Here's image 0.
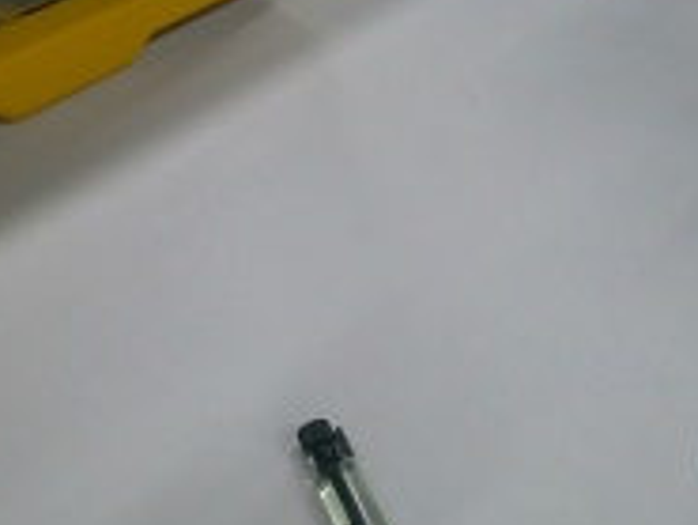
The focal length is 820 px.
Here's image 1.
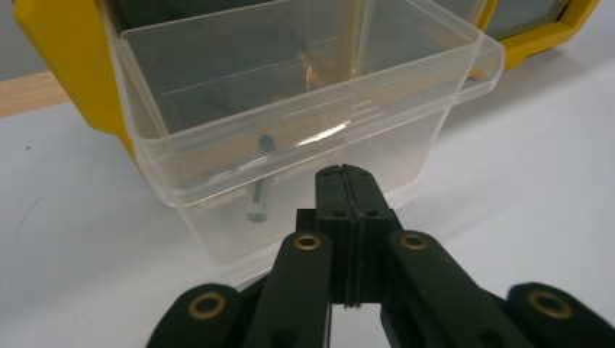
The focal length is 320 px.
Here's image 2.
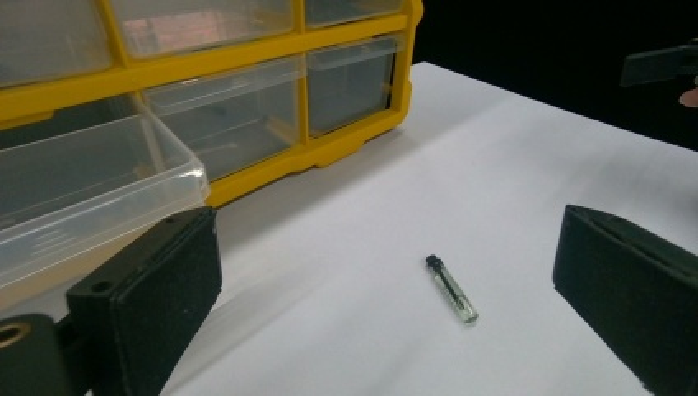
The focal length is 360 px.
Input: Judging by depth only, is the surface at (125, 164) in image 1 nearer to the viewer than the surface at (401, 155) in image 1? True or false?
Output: False.
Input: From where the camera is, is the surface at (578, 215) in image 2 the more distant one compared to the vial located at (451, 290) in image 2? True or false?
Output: False.
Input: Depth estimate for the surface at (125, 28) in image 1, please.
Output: 0.132 m.
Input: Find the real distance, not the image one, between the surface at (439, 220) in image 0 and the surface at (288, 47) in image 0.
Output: 0.094 m.
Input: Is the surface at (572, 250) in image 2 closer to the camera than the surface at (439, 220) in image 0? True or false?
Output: True.
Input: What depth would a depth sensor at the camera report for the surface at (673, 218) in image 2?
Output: 0.307 m.
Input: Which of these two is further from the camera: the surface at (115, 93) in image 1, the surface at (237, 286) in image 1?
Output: The surface at (237, 286) in image 1.
